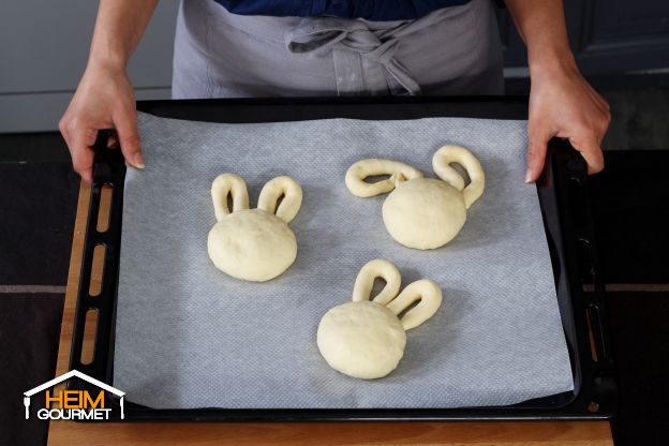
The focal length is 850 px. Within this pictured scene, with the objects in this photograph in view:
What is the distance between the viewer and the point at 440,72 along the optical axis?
1179 millimetres

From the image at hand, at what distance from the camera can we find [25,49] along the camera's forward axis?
6.03ft

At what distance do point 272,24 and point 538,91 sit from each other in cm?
36

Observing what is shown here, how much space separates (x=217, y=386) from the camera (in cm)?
92

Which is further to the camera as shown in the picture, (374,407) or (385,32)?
(385,32)

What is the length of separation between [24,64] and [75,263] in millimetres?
981

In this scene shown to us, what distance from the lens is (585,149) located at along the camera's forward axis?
1.06 meters

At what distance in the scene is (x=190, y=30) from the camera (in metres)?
1.18

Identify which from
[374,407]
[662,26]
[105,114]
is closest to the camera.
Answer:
[374,407]

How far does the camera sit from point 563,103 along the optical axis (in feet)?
3.50

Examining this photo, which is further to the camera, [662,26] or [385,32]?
[662,26]

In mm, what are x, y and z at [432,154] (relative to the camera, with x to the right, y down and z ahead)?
(129, -89, 1111)

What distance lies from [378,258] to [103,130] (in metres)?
0.39

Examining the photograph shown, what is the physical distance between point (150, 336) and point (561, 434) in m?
0.46

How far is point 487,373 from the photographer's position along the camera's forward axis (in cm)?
93

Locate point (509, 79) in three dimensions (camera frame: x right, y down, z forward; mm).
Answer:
(430, -351, 2074)

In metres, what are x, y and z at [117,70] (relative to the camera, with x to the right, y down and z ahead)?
(-0.28, -0.19, 1.08)

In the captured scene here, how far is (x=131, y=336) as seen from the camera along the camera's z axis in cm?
95

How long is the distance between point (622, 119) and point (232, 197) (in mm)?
1330

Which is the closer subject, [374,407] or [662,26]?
[374,407]

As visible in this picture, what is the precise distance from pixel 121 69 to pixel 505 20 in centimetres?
112

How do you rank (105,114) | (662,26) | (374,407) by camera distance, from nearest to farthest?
1. (374,407)
2. (105,114)
3. (662,26)

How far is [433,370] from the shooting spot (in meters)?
0.93
